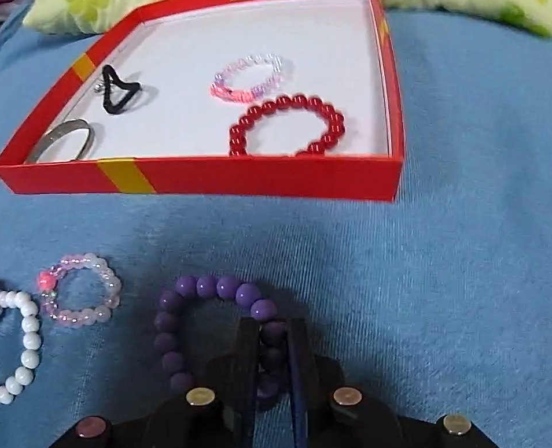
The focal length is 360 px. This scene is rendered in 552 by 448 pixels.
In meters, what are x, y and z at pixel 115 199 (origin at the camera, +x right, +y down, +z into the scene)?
(-0.093, -0.015, 0.191)

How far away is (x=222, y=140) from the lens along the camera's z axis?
202 mm

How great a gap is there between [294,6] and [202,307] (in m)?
0.307

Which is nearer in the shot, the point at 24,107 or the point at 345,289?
the point at 345,289

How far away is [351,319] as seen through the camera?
13.4 centimetres

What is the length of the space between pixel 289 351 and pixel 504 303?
0.317 ft

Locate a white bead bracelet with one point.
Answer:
[21,346]

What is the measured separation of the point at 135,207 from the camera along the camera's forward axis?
0.606 ft

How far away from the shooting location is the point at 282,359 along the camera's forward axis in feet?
0.386

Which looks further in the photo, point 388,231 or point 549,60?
point 549,60

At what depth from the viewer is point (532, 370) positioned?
106 millimetres

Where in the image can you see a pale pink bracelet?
(80,291)

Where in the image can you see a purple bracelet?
[200, 291]

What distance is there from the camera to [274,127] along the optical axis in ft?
0.658

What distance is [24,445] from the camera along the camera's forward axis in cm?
11.2

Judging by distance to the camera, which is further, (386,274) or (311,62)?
(311,62)

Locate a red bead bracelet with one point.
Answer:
[288, 125]

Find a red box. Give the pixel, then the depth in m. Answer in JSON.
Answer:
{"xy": [262, 180], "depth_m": 0.165}

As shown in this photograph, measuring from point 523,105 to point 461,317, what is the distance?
7.28 inches

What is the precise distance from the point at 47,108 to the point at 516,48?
439mm

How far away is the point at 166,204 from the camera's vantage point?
18.3 cm

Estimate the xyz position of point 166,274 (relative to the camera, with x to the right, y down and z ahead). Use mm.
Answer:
(-50, 23, 157)
